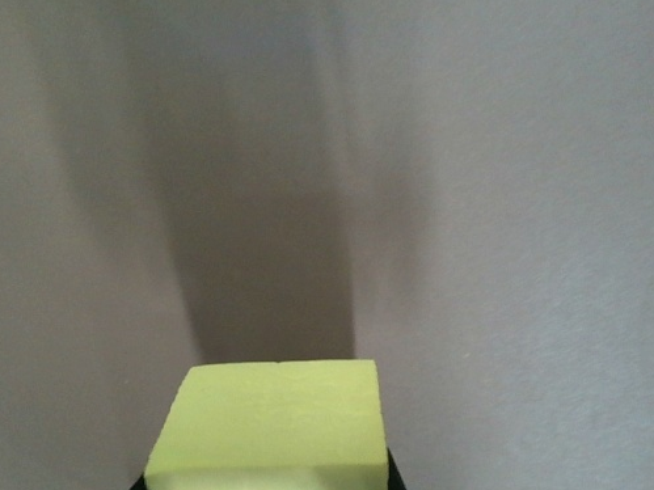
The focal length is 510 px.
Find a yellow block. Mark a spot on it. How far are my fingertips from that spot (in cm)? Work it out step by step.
Where the fingertips would meet: pixel (277, 485), depth ≈ 16.4 cm
Yellow block: pixel (266, 472), depth ≈ 11.6 cm
Forward = object depth − fingertip depth = 11.6 − 16.4 = -4.8 cm
Right of the fingertips ≈ 0.1 cm
Down from the fingertips ≈ -2.1 cm
Distance = √(forward² + right² + down²) = √((-4.8)² + 0.1² + (-2.1)²) = 5.2 cm
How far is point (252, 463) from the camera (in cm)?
11.7
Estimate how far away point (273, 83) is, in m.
0.187
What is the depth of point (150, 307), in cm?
22.7
